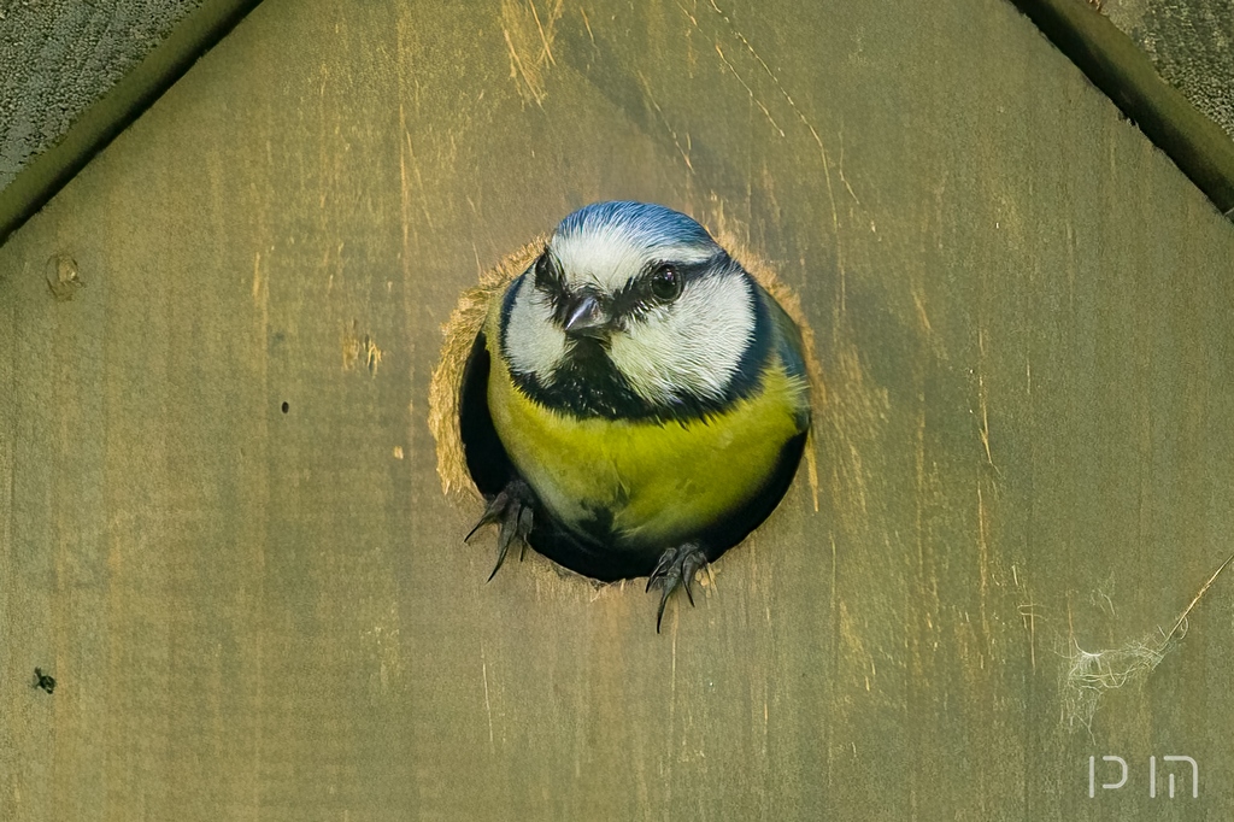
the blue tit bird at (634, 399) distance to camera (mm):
180
